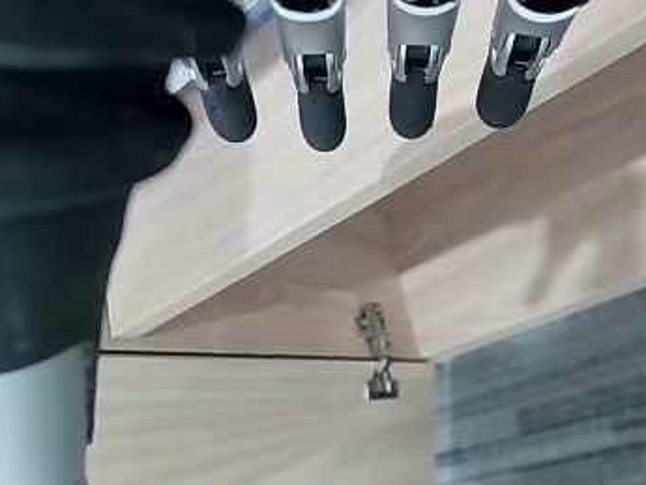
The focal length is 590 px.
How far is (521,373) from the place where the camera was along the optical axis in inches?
26.69

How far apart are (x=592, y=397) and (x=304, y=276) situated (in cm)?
34.0

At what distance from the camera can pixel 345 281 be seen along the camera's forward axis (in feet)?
1.961

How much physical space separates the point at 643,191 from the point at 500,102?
46.7 centimetres

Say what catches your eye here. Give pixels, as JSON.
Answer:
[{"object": "door hinge", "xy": [375, 349]}]

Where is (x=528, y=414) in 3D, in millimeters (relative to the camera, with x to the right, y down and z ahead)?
(230, 193, 667)

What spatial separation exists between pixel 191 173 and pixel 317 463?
0.917 feet

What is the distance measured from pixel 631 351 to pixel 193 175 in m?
0.485

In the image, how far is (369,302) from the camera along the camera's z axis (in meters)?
0.624

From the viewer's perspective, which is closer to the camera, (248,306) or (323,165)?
(323,165)

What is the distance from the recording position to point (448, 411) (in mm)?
721

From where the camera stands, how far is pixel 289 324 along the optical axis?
1.684 feet

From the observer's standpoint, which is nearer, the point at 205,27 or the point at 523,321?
the point at 205,27

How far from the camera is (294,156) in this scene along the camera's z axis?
1.098 ft

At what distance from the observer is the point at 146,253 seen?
400 mm

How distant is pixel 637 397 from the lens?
608 mm

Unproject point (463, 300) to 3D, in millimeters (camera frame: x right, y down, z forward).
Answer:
(154, 64, 657)

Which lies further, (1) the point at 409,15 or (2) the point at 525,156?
(2) the point at 525,156
